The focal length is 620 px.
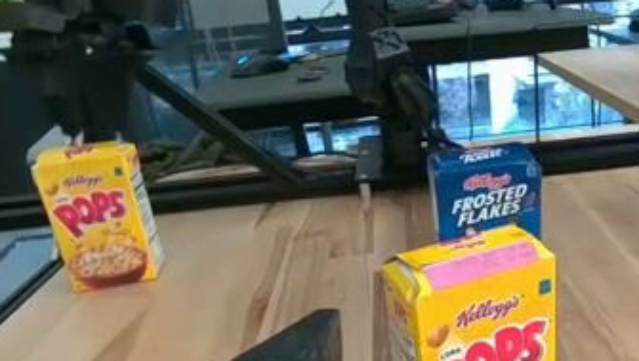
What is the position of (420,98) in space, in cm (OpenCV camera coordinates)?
(12.0, -9.6, 72.6)

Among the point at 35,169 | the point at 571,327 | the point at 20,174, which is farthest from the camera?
the point at 20,174

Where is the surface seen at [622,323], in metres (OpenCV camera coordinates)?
(0.218, 0.103, 0.408)

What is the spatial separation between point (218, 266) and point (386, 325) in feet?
0.711

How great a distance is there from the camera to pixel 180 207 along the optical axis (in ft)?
2.625

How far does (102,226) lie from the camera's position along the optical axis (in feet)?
1.959

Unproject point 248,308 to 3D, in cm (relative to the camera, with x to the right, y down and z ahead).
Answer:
(-5.6, 10.6, 52.8)

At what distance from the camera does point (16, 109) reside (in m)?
3.463

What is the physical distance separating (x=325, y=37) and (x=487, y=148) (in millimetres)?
3041

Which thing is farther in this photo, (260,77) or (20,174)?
(20,174)

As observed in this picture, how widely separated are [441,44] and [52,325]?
2.624 ft

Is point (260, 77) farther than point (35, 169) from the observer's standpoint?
Yes

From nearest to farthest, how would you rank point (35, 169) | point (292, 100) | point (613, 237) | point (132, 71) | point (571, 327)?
point (571, 327), point (613, 237), point (35, 169), point (132, 71), point (292, 100)

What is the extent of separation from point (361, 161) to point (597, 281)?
38.4 cm

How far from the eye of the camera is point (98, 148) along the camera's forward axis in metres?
0.591

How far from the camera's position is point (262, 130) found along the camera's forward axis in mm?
1166

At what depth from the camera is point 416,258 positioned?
274mm

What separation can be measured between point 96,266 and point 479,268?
0.437m

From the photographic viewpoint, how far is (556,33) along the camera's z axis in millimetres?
1088

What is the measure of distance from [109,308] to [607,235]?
1.483ft

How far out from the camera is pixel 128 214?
595 millimetres

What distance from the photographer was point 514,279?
0.873ft

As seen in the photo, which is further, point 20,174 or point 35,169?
point 20,174
